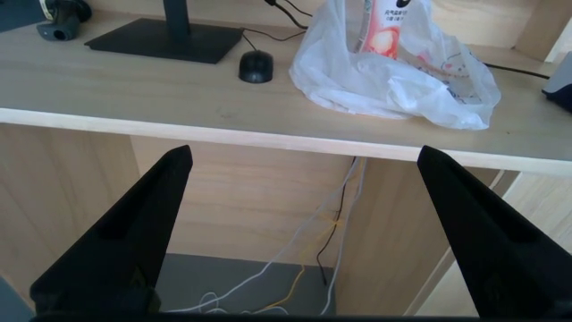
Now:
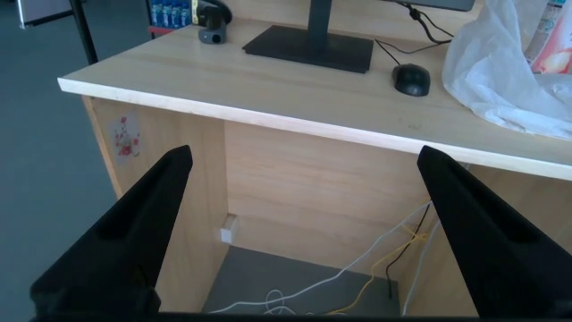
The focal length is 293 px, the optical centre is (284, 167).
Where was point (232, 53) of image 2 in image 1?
[74, 49]
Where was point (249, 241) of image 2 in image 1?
[181, 244]
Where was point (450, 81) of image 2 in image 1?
[292, 66]
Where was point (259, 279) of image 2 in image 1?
[192, 282]
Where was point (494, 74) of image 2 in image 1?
[324, 56]
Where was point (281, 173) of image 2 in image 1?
[196, 172]
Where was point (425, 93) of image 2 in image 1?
[268, 79]
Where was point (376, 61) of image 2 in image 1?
[237, 50]
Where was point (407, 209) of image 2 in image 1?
[326, 197]
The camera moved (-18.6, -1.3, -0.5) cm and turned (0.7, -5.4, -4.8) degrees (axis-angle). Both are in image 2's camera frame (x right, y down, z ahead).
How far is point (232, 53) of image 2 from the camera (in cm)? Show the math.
Match in image 1: (74, 49)
Lens distortion: small
With the camera's turn undone = (74, 49) rotated by (-0.7, 5.4, 4.8) degrees = (124, 45)
Disparity in x = 124 − 232 = -108 px
Pixels from centre = 124 − 284 = -160 px
Depth = (focal length × move right − pixels from centre × move ahead) / disparity = (293 × (-18.6) − (-160) × (-0.5)) / (-108) = (-5449.8 − 80) / (-108) = -5529.8 / (-108) = 51.2 cm
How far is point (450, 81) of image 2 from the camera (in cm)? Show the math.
Match in image 1: (292, 66)
Lens distortion: small
With the camera's turn undone = (292, 66) rotated by (-0.7, 5.4, 4.8) degrees = (328, 71)
Disparity in x = 328 − 450 = -122 px
Pixels from centre = 328 − 284 = 44 px
Depth = (focal length × move right − pixels from centre × move ahead) / disparity = (293 × (-18.6) − 44 × (-0.5)) / (-122) = (-5449.8 − (-22)) / (-122) = -5427.8 / (-122) = 44.5 cm
